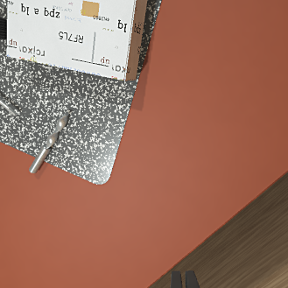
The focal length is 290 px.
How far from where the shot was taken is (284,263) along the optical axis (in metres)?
0.434

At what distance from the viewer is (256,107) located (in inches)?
9.93

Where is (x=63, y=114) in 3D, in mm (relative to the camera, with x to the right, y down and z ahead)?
(-86, -32, 317)

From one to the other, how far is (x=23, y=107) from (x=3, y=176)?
0.095m

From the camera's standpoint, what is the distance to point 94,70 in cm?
26.3

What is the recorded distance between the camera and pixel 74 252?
359 millimetres

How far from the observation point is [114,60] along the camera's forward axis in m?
0.255

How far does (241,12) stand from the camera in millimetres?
239

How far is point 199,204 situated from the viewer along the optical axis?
11.51 inches

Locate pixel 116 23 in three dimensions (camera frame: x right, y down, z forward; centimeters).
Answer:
(-2.2, -10.2, 24.6)

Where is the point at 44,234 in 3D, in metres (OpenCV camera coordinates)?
(-0.124, 0.113, 0.368)

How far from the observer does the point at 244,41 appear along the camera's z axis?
243mm

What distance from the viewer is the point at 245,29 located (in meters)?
0.241

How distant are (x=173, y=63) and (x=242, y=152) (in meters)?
0.107
